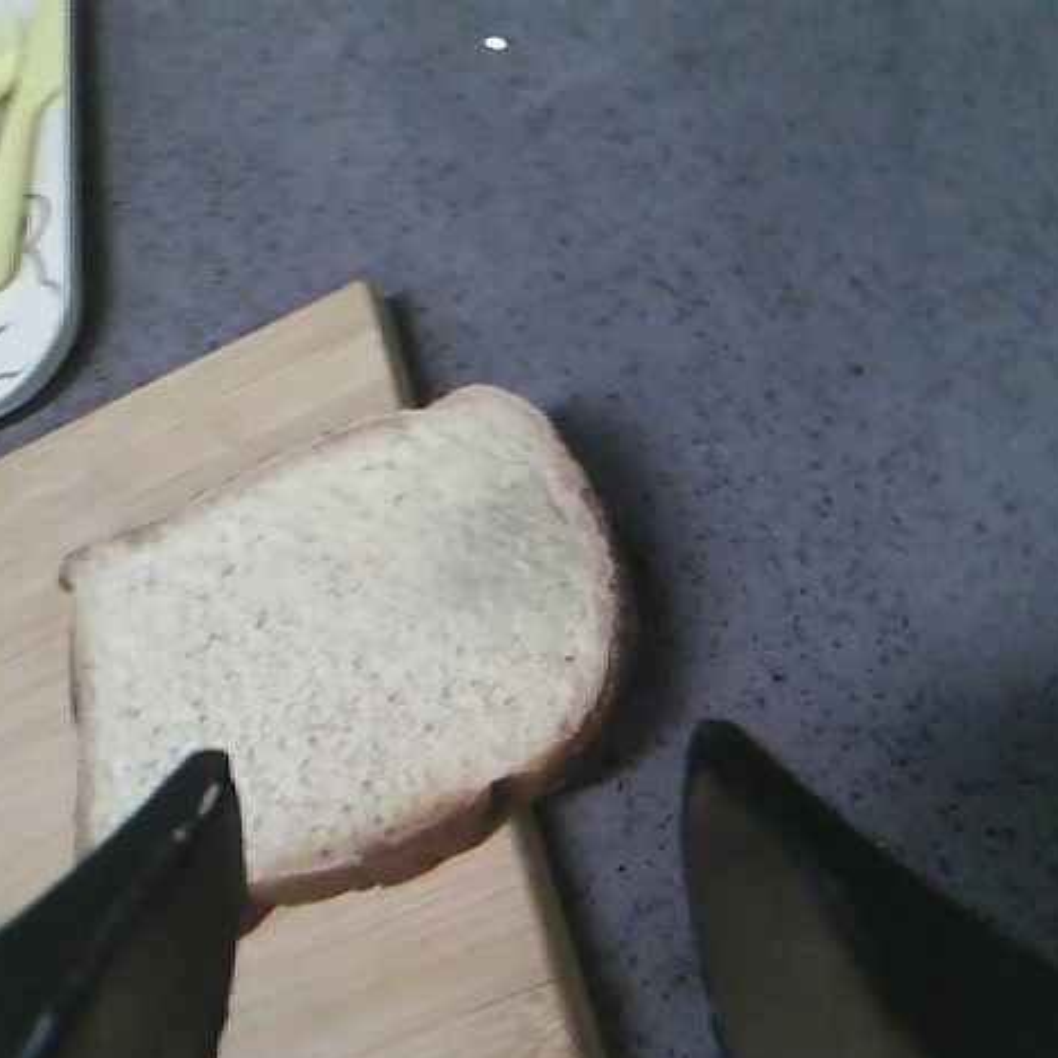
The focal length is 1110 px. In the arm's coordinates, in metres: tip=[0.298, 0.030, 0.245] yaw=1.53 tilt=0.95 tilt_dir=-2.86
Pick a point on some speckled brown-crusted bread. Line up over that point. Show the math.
Speckled brown-crusted bread: at (383, 616)
Going straight down, the gripper lands at: (756, 978)
Error right in the picture ≈ -0.065 m
Error up in the picture ≈ 0.077 m
Picture right, in the arm's axes = (cos(yaw), sin(yaw)) = (cos(1.53), sin(1.53)) = (0.041, 0.999)
Picture up, in the arm's axes = (-sin(yaw), cos(yaw)) = (-0.999, 0.041)
Move = error right × picture right + error up × picture up = -0.065 × (0.041, 0.999) + 0.077 × (-0.999, 0.041) = (-0.080, -0.062) m
Goal = tip + move = (0.298, 0.030) + (-0.080, -0.062) = (0.218, -0.032) m
Distance to move = √((-0.080)² + (-0.062)²) = 0.101 m
Lined up already (within 0.02 m)? 0.101 ≥ 0.02, so no
